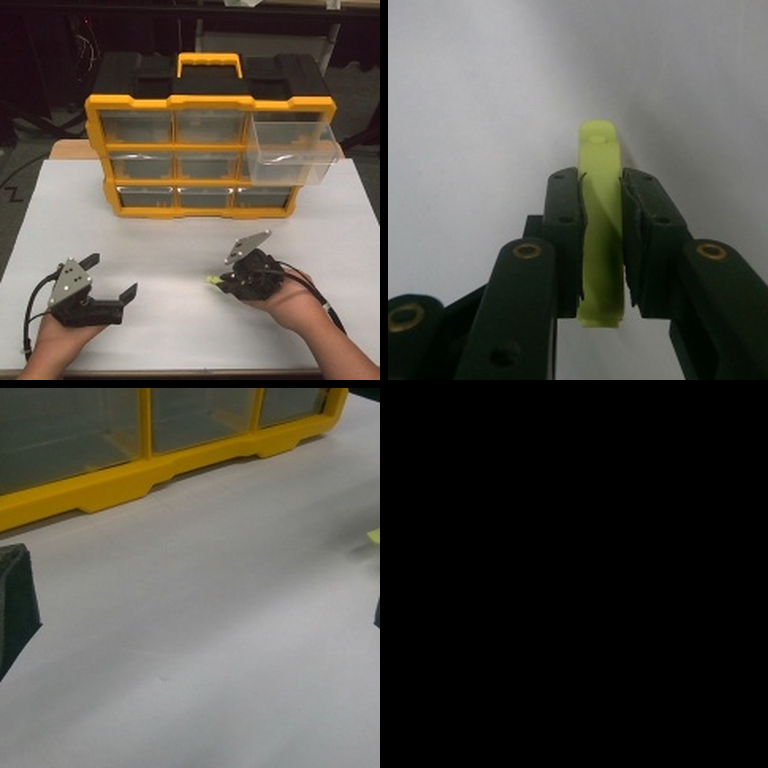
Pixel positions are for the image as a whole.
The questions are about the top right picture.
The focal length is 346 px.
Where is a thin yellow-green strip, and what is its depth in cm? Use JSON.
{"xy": [600, 230], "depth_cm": 9.4}
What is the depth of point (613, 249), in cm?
9.2
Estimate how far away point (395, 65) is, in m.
0.156
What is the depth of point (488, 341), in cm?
4.9
